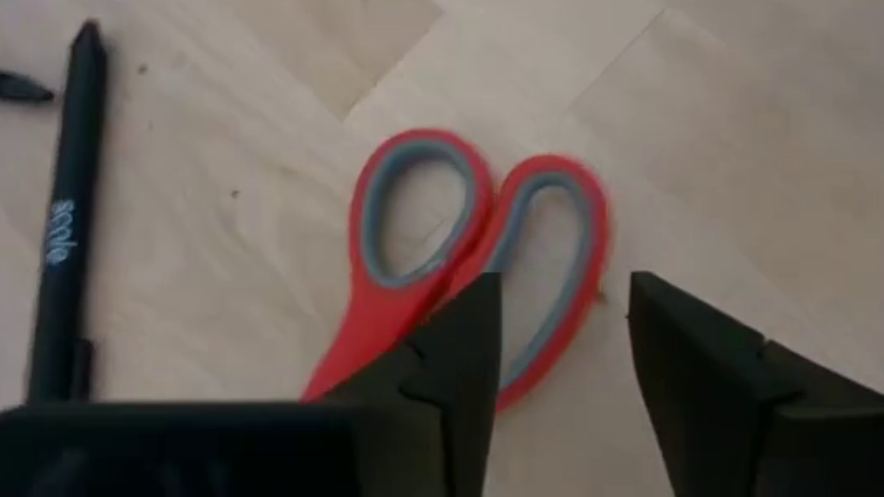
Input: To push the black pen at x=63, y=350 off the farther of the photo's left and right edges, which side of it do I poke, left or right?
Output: left
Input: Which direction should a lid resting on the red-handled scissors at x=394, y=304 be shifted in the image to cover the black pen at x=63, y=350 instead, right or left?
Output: left
